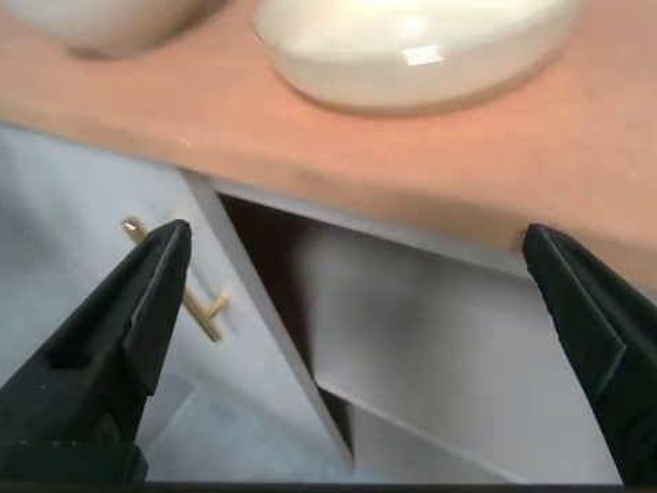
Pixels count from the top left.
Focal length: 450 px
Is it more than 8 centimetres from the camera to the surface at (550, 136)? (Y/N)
Y.
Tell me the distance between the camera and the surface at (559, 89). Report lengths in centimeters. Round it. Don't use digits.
Twenty-two centimetres.
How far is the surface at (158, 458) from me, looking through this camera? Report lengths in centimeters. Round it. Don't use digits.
Ninety-eight centimetres.
